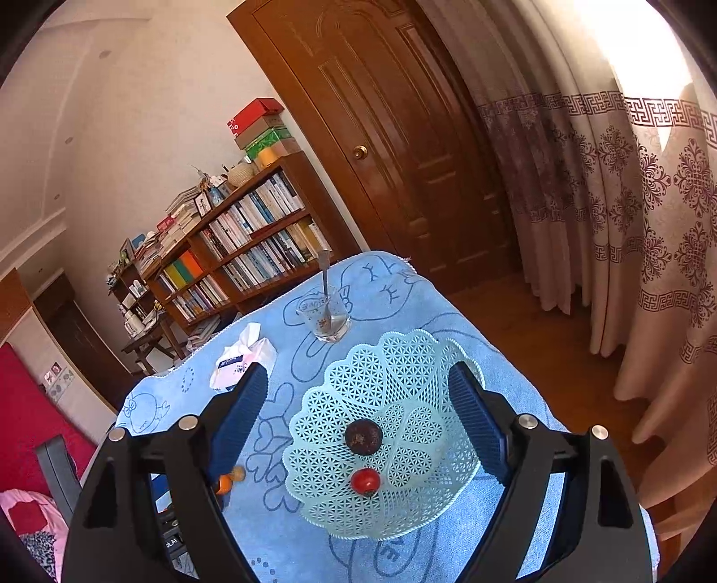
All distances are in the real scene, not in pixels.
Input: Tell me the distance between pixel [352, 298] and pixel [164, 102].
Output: 184.2cm.
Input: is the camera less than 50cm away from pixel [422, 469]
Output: Yes.
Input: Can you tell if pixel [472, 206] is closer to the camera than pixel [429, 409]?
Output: No.
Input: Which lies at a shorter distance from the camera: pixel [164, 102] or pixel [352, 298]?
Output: Pixel [352, 298].
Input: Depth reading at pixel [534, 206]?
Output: 79.4cm.
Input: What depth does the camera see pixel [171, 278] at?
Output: 179.2cm.
